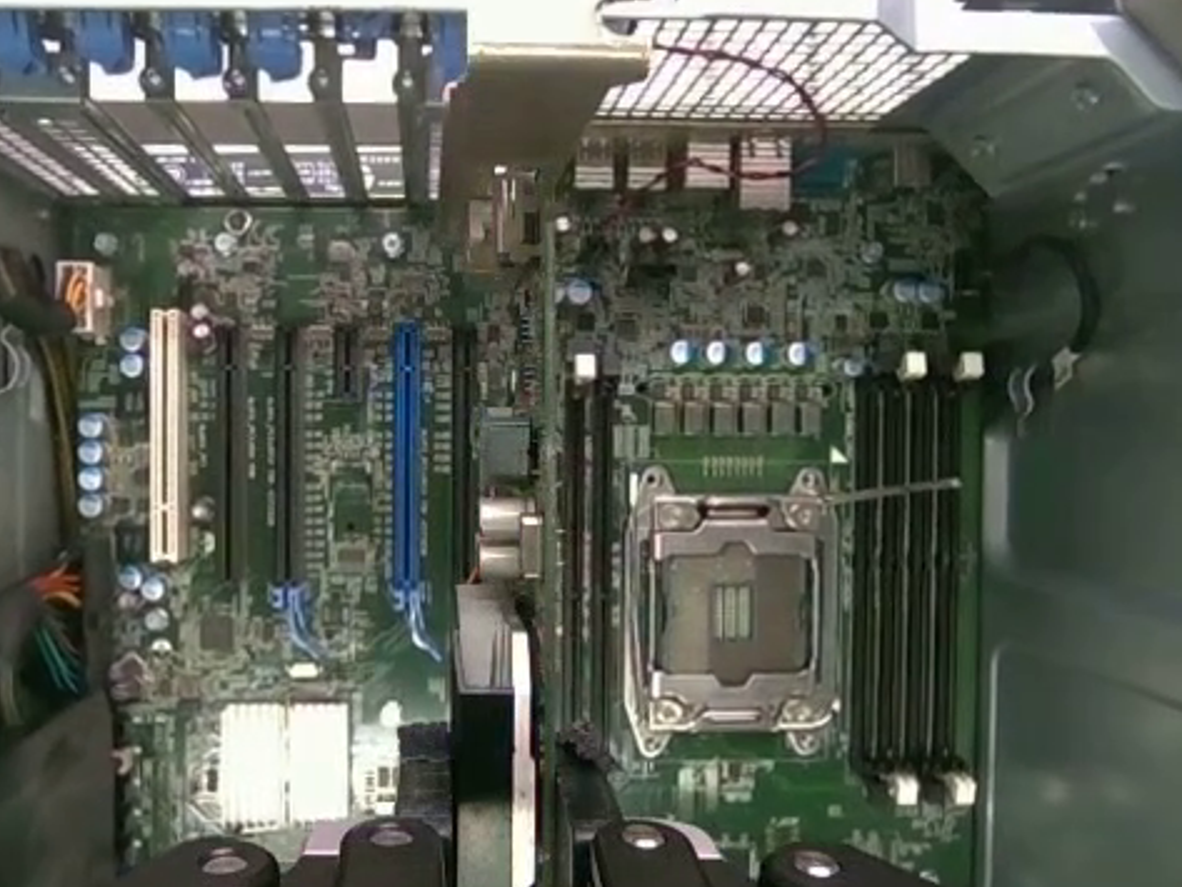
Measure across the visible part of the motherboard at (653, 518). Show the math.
True span ≈ 31.6 cm
Edges: (83, 518), (975, 518)
Span in the image = 975 − 83 = 892 px
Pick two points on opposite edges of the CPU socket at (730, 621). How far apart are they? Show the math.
True span ≈ 8.3 cm
Edges: (730, 495), (730, 730)
Span in the image = 730 − 495 = 235 px
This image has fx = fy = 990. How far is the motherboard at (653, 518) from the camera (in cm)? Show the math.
Distance = focal length × true span ÷ span in the image = 990 × 31.6 ÷ 892 = 35.1 cm
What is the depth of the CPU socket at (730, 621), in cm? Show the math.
Distance = focal length × true span ÷ span in the image = 990 × 8.3 ÷ 235 = 35.0 cm
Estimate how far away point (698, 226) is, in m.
0.347
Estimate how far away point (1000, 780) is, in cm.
34.0
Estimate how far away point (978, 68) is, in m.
0.254
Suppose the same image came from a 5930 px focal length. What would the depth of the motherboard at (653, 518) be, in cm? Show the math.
Distance = focal length × true span ÷ span in the image = 5930 × 31.6 ÷ 892 = 210.1 cm
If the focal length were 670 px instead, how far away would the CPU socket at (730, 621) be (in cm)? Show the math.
Distance = focal length × true span ÷ span in the image = 670 × 8.3 ÷ 235 = 23.7 cm
